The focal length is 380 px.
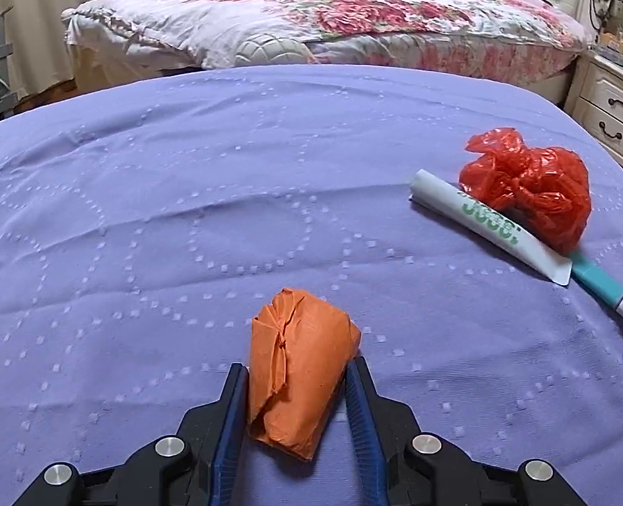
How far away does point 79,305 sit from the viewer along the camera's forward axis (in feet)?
0.473

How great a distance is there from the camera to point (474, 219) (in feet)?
0.572

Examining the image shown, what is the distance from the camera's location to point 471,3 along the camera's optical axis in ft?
3.096

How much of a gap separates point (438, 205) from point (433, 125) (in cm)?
10.7

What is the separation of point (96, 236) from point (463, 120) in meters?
0.269

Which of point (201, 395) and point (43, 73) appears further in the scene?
point (43, 73)

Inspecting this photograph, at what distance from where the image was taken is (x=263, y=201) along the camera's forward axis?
193mm

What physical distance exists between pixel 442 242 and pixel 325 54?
1.398 ft

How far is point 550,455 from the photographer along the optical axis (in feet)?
0.339

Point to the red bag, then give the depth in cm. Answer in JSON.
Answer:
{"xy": [529, 187], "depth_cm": 16.8}

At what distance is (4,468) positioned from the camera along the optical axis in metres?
0.090

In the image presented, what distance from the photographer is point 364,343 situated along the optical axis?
0.137 m

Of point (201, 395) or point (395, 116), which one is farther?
point (395, 116)

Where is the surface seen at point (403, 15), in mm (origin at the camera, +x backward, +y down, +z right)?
(-608, -456, 178)

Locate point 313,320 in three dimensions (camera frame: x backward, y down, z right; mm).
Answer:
(-121, 22, 1)

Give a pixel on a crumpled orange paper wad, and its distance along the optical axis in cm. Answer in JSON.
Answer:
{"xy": [294, 369], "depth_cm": 11.0}

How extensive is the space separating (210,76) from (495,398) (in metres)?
0.336

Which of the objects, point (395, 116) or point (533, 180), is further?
point (395, 116)

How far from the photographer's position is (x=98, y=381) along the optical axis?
12.1 cm
